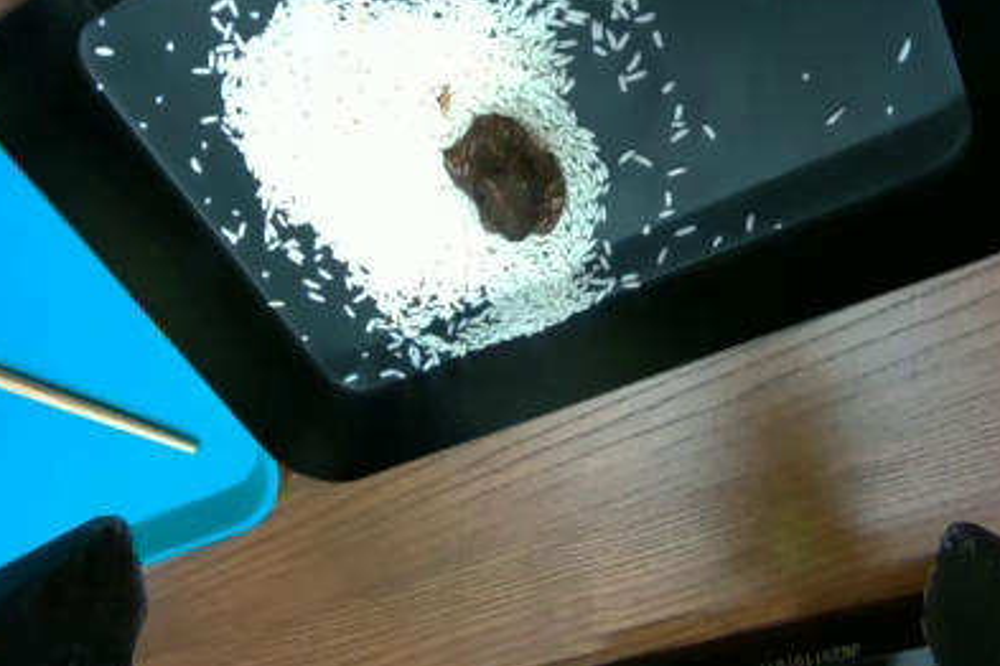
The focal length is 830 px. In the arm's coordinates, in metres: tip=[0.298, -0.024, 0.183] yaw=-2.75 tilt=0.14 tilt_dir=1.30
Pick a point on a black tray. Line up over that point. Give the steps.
Black tray: pixel (907, 191)
Where the gripper would land: (584, 70)
Gap right in the picture ≈ 0.103 m
Gap up in the picture ≈ -0.035 m
Picture right, in the arm's axes = (cos(yaw), sin(yaw)) = (cos(-2.75), sin(-2.75)) = (-0.924, -0.382)
Picture up, in the arm's axes = (-sin(yaw), cos(yaw)) = (0.382, -0.924)
Move = gap right × picture right + gap up × picture up = 0.103 × (-0.924, -0.382) + (-0.035) × (0.382, -0.924) = (-0.109, -0.007) m
Target = tip + move = (0.298, -0.024) + (-0.109, -0.007) = (0.189, -0.031) m
Length of the move = √((-0.109)² + (-0.007)²) = 0.109 m
Lined up before moving (within 0.02 m)? 0.109 ≥ 0.02, so no
